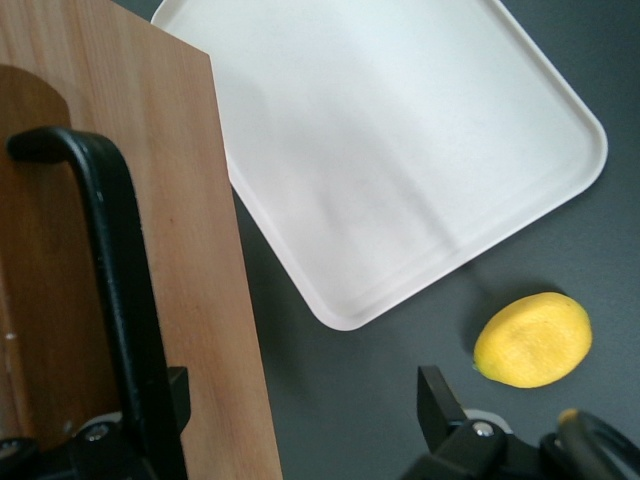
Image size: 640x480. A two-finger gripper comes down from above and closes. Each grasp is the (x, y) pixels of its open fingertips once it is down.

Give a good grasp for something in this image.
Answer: [[487, 291], [570, 380]]

